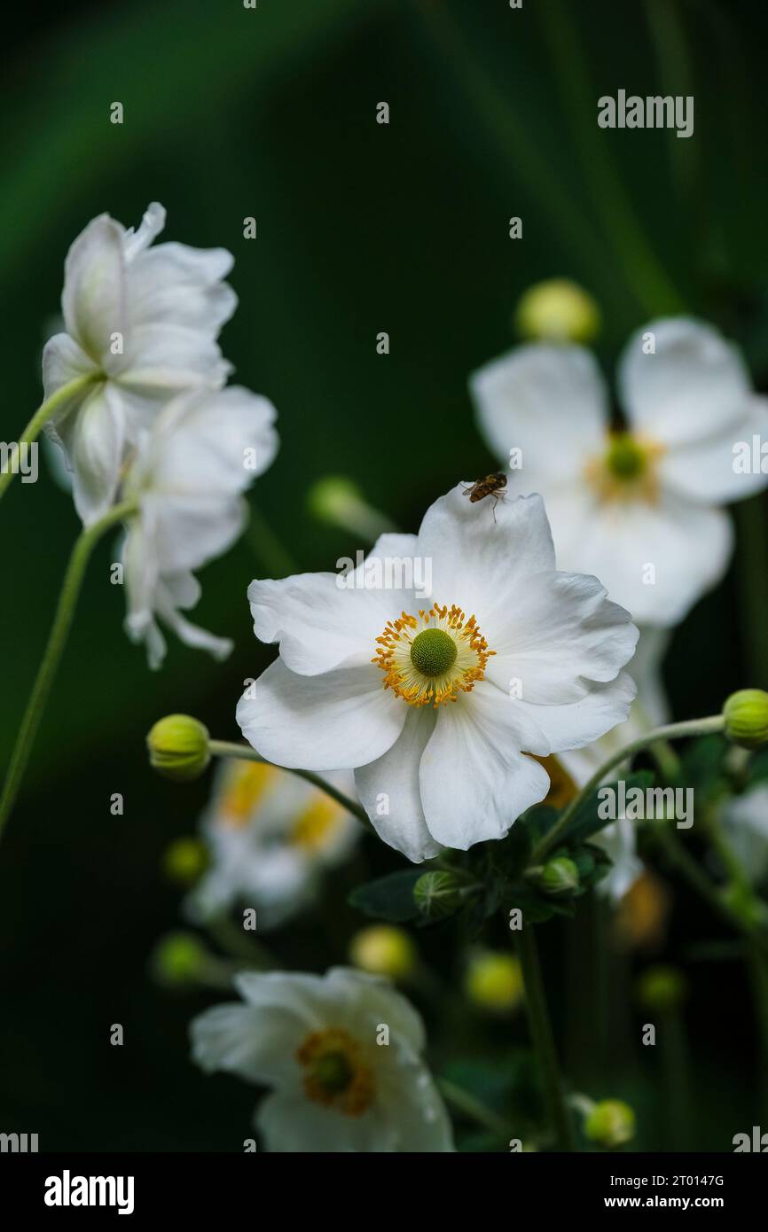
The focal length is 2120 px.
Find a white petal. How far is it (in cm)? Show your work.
Position in the image: (654, 555)
Edge pixels: (562, 559), (730, 552)
Span in the image = sqrt((730 - 562)^2 + (559 - 552)^2) = 168 px
Physical span: about 4.3 cm
Depth = focal length * physical span / span in the image = 2120 * 4.3 / 168 = 54.3 cm
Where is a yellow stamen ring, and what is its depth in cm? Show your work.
Position in the image: (432, 656)
Edge pixels: (376, 666), (487, 644)
Span in the image = sqrt((487 - 376)^2 + (666 - 644)^2) = 113 px
Physical span: about 1.9 cm
Depth = focal length * physical span / span in the image = 2120 * 1.9 / 113 = 35.6 cm
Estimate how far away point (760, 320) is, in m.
0.564
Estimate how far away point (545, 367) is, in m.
0.551
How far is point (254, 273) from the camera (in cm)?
69.6
